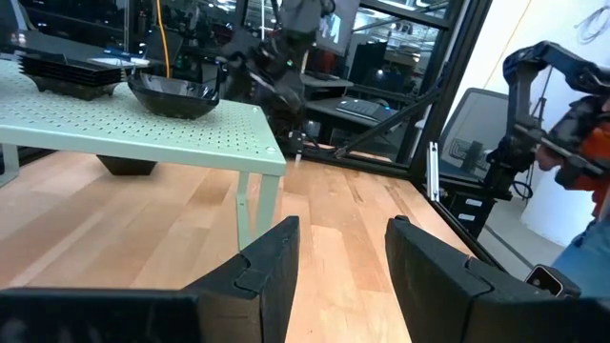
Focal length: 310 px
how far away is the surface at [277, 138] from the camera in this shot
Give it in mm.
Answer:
734 mm
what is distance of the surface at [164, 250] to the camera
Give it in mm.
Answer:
343 mm
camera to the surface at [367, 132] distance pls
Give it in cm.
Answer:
79.0 cm
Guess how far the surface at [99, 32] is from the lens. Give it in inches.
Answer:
104.4 in
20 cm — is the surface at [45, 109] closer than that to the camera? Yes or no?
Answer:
no
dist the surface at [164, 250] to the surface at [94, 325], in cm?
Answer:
34.2 cm
